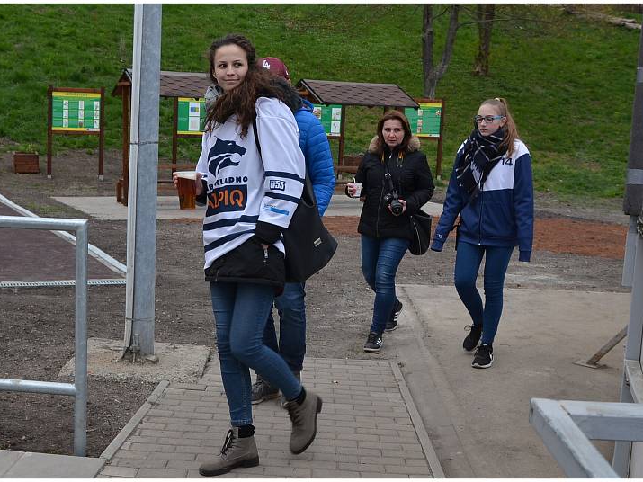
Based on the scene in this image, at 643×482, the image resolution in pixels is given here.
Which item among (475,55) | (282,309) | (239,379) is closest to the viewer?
(239,379)

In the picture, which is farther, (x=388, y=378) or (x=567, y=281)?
(x=567, y=281)

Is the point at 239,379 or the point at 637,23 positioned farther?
the point at 637,23

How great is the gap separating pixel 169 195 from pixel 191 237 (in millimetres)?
4657

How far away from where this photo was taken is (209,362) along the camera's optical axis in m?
5.73

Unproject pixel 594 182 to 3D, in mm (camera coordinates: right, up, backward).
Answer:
(6456, 1391, -22029)

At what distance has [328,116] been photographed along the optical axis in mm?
19112

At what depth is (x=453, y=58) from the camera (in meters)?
34.9

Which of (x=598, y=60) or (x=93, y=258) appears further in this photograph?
(x=598, y=60)

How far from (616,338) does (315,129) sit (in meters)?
2.70

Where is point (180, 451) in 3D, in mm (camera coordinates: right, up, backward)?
(-627, -937, -4127)

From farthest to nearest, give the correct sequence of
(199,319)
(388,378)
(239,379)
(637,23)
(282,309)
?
(637,23) → (199,319) → (388,378) → (282,309) → (239,379)

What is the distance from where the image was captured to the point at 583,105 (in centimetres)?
3176

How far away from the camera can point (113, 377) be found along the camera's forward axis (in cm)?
523

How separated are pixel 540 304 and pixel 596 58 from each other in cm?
3126

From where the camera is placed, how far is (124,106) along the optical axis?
1563 centimetres

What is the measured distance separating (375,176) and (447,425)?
6.20 feet

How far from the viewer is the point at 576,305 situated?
796 centimetres

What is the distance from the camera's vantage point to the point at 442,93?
30725mm

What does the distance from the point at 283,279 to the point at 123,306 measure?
11.9 ft

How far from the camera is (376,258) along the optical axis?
247 inches

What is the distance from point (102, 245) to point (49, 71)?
50.5 ft

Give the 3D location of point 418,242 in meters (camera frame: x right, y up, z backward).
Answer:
(0.64, -0.01, -6.14)
